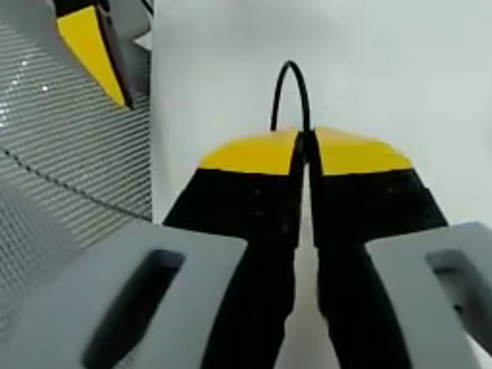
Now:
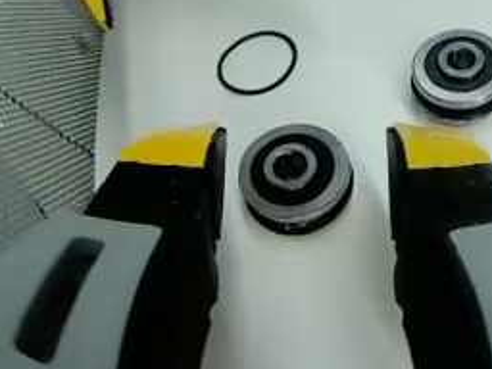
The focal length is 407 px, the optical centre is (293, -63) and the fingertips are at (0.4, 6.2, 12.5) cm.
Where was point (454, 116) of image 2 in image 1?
out of view
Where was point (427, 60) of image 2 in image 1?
out of view
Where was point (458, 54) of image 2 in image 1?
out of view
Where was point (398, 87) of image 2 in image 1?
[491, 141]
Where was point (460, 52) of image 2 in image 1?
out of view
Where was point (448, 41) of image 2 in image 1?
out of view
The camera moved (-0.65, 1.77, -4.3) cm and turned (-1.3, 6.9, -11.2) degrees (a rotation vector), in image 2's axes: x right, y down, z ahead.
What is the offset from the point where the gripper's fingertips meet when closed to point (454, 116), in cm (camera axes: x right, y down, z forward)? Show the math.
Same point in image 1: out of view, so can't triangulate
Depth by eye ≈ 14.2 cm
Right of the camera ≈ 6.4 cm
Down from the camera ≈ 7.1 cm
From the fingertips = (right, down, depth) − fingertips = (6.4, 7.1, 14.2) − (0.4, 6.2, 12.5) = (6.0, 0.9, 1.7) cm
Between the fingers? no
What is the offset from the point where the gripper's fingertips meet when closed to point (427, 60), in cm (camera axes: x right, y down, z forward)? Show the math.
Same point in image 1: out of view, so can't triangulate
Depth by eye ≈ 16.0 cm
Right of the camera ≈ 5.7 cm
Down from the camera ≈ 5.2 cm
From the fingertips = (right, down, depth) − fingertips = (5.7, 5.2, 16.0) − (0.4, 6.2, 12.5) = (5.3, -1.0, 3.5) cm
Between the fingers? no
